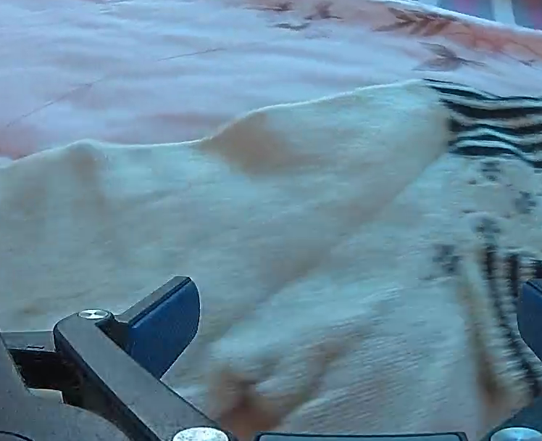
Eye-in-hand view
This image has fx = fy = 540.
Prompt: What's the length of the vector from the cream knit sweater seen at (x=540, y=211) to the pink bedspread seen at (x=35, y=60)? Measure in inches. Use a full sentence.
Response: Going straight from the cream knit sweater seen at (x=540, y=211) to the pink bedspread seen at (x=35, y=60) covers 12.7 in.

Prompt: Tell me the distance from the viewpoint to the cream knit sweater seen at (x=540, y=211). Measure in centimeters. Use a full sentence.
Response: The cream knit sweater seen at (x=540, y=211) has a depth from the camera of 22.6 cm.

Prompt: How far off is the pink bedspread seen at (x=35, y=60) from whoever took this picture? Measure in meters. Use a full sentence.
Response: The camera sees the pink bedspread seen at (x=35, y=60) at a depth of 0.333 m.

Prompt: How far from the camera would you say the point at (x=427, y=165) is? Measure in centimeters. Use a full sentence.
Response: From the viewpoint of this photo, the point at (x=427, y=165) is 24.5 cm away.

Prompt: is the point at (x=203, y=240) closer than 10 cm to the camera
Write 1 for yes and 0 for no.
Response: 0

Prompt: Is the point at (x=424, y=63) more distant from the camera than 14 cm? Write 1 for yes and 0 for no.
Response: 1

